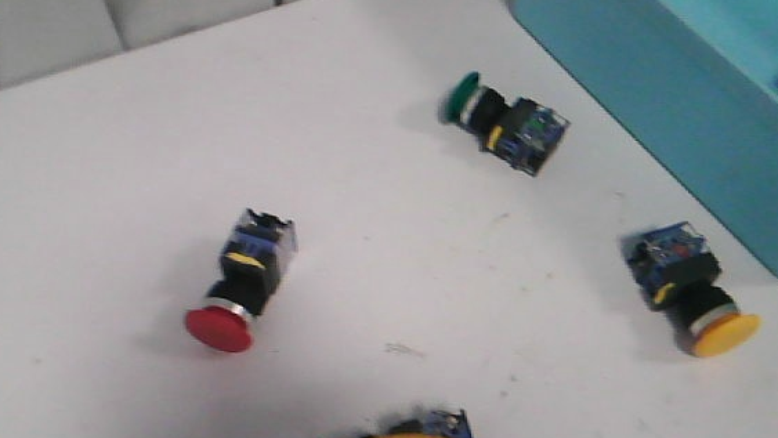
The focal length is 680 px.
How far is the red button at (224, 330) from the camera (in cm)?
34.5
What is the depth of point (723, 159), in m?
0.414
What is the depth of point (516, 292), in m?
0.410
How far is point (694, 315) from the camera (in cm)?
38.2
